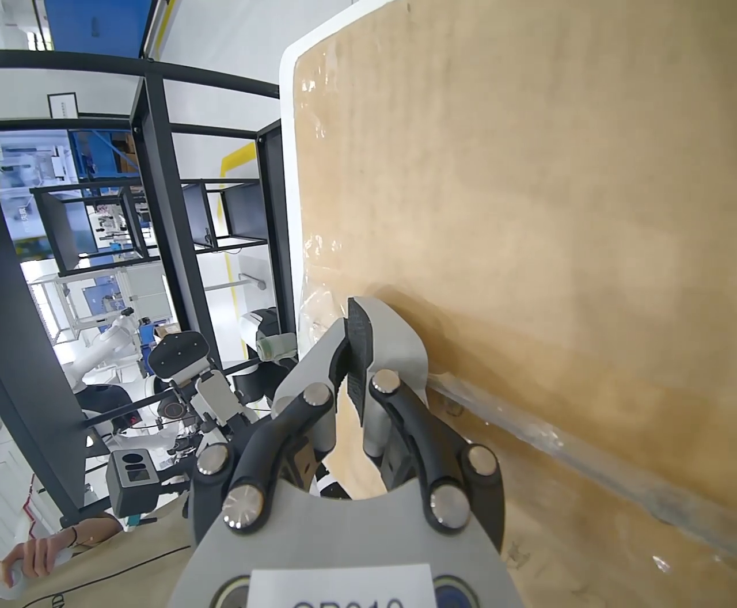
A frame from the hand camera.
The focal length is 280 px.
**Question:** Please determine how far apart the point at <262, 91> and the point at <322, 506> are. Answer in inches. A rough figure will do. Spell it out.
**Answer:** twenty-seven inches

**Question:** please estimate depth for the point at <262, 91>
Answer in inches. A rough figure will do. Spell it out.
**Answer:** twenty-one inches

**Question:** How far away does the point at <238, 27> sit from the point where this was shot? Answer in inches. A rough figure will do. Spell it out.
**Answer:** fifty-five inches

